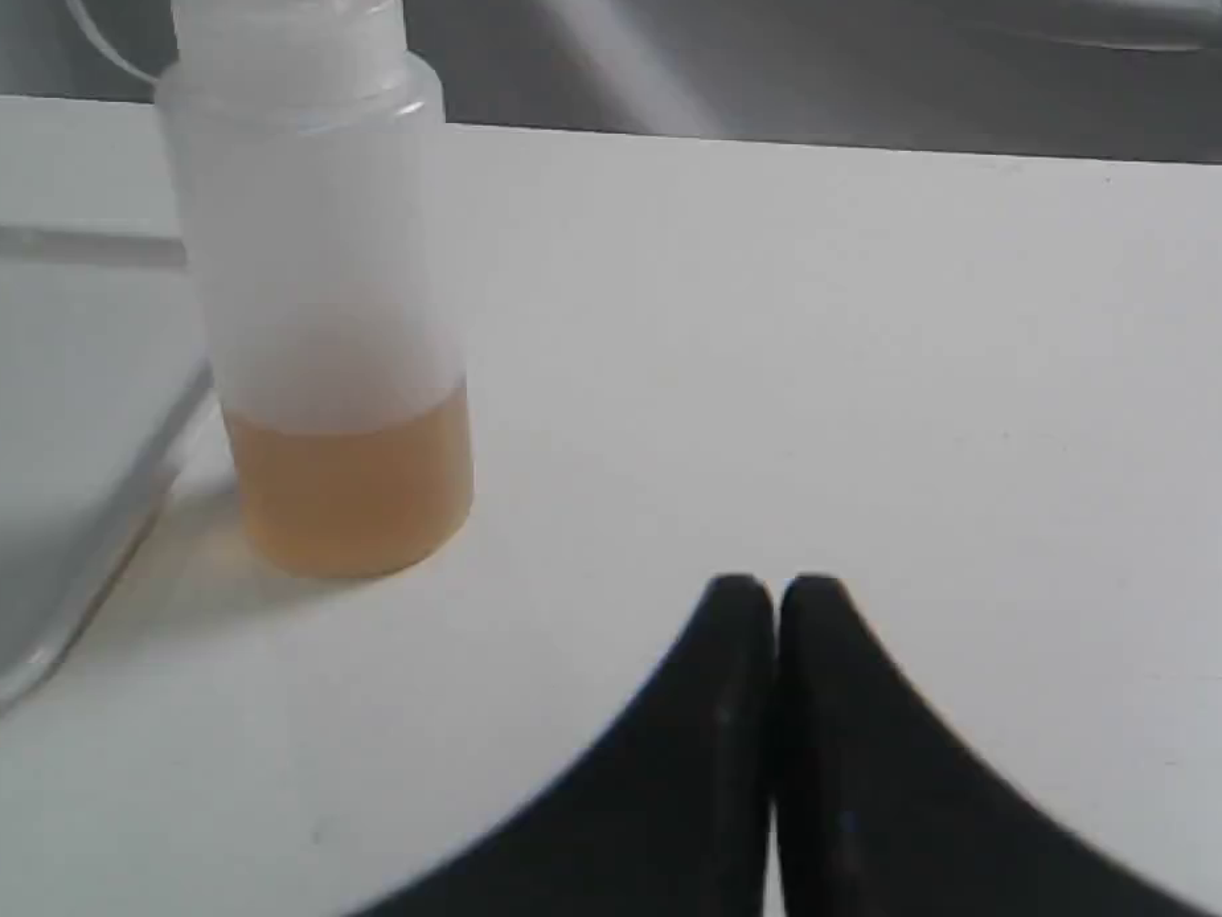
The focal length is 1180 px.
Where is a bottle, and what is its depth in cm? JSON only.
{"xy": [314, 294], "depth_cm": 32.1}
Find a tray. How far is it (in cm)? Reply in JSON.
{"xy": [23, 428], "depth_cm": 41.0}
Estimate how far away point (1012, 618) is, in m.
0.388
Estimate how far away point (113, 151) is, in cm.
58.1
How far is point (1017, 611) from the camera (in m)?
0.391
